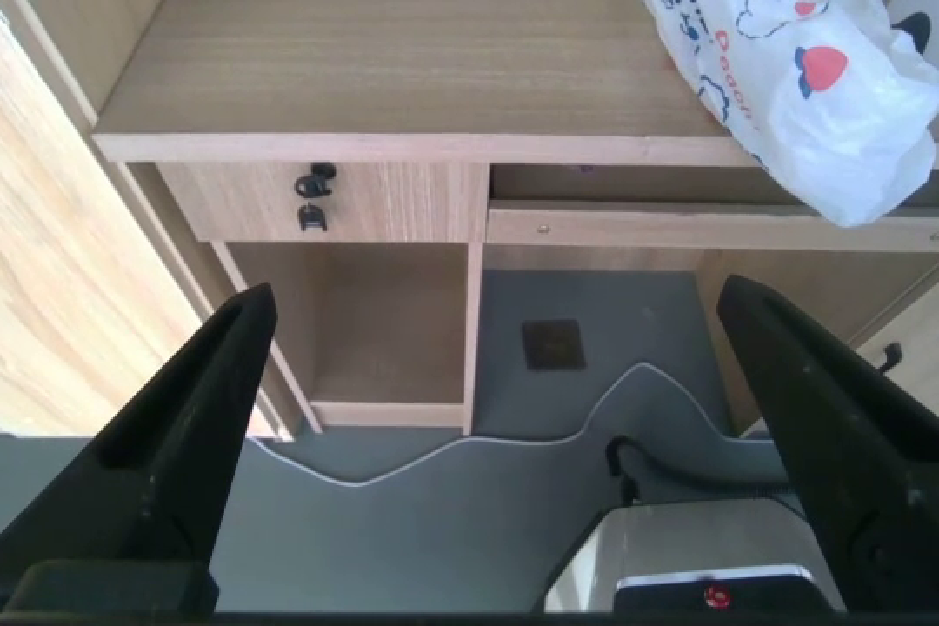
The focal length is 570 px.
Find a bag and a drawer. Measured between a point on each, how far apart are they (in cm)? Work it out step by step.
Bag: pixel (821, 89), depth ≈ 34.7 cm
Drawer: pixel (400, 202), depth ≈ 52.4 cm
Difference across the image ≈ 27.2 cm
Depth difference = 52.4 − 34.7 = 17.7 cm
Straight-line distance = √(difference across the image² + depth difference²) = √(27.2² + 17.7²) = 32.5 cm
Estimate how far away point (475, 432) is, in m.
1.056
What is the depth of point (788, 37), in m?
0.355
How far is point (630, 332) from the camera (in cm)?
115.4
